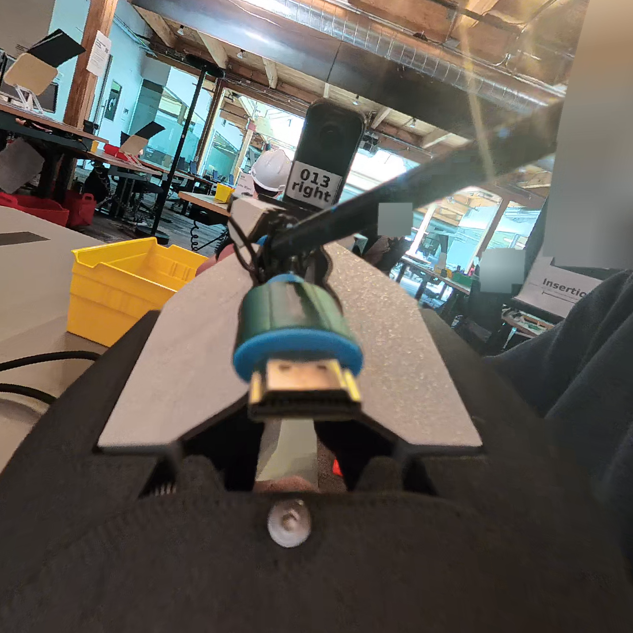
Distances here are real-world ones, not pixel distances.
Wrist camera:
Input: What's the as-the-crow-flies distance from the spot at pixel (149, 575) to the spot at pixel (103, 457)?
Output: 2.3 cm
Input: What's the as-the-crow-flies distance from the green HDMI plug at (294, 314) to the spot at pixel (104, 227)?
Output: 420.9 cm
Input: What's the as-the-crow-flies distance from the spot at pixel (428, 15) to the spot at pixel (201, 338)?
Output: 471.2 cm
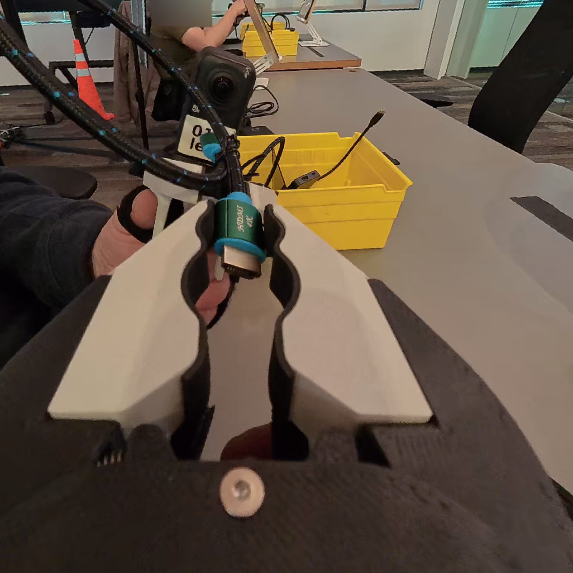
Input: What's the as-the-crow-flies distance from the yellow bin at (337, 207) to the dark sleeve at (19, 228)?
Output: 35.0 cm
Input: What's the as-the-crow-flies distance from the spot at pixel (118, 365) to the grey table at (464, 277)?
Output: 48.3 cm
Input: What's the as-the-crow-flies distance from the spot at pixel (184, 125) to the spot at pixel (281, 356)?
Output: 23.5 cm
